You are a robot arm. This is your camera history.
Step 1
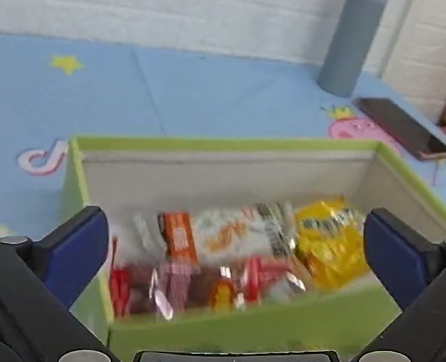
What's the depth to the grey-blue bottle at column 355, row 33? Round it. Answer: 28 in
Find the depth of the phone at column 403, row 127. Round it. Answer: 28 in
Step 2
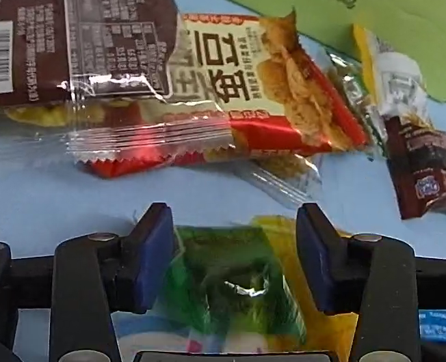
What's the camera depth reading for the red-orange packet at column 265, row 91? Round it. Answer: 8 in
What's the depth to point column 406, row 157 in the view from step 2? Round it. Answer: 12 in
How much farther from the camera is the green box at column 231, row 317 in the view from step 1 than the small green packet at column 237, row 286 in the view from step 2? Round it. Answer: 4 in
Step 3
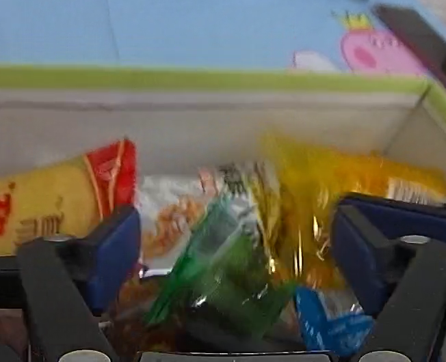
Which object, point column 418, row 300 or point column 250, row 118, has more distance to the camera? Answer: point column 250, row 118
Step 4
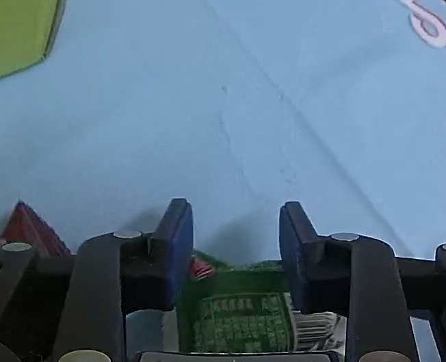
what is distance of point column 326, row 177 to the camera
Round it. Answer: 9 in
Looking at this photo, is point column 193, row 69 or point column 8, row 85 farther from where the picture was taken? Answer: point column 193, row 69
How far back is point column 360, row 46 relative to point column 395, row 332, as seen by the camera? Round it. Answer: 8 in
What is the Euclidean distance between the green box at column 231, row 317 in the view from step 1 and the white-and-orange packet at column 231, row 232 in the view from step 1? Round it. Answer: 4 in
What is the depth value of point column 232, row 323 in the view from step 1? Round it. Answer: 10 in
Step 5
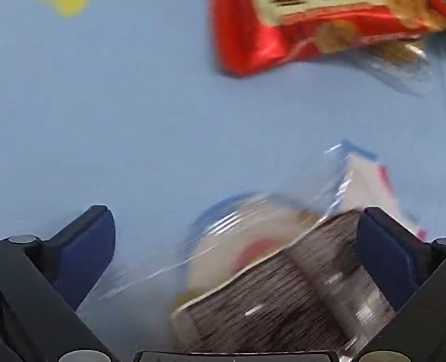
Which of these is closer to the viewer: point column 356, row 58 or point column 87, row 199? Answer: point column 87, row 199
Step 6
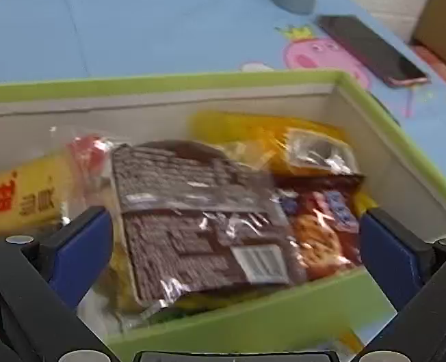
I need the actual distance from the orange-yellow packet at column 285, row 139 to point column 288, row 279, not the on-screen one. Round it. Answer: 4 in
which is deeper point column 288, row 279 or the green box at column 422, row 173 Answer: the green box at column 422, row 173
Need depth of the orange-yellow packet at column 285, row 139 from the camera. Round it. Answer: 12 in
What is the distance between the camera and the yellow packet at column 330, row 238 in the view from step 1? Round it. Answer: 16 in
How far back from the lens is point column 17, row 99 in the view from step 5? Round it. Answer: 7 in
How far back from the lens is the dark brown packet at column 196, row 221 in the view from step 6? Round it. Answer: 9 in
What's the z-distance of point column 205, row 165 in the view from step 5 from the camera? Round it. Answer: 8 in
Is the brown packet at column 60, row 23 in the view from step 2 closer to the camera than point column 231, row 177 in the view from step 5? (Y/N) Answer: Y
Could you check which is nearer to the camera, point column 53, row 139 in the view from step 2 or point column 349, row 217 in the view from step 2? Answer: point column 53, row 139 in the view from step 2
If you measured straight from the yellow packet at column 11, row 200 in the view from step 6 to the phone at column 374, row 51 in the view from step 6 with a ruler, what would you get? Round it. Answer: 20 in
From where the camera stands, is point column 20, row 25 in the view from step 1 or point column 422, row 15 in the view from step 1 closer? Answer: point column 20, row 25 in the view from step 1
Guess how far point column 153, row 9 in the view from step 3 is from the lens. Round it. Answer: 16 in
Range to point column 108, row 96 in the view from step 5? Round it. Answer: 8 in
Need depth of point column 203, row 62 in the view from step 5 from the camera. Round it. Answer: 9 in
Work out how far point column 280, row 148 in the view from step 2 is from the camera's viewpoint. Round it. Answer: 8 in
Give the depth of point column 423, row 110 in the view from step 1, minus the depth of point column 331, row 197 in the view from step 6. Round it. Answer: 27 in
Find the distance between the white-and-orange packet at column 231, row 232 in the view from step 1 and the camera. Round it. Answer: 14 in
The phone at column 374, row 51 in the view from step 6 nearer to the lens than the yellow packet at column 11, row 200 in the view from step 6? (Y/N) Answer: N
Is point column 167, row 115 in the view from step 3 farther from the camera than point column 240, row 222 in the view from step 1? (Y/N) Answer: N
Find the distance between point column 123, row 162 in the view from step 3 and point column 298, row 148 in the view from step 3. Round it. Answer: 4 in
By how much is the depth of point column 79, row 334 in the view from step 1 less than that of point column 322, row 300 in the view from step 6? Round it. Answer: 6 in
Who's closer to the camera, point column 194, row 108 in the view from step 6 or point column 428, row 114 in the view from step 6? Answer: point column 194, row 108 in the view from step 6
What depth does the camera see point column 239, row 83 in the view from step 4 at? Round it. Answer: 9 in
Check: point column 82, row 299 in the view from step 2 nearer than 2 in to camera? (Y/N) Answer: N
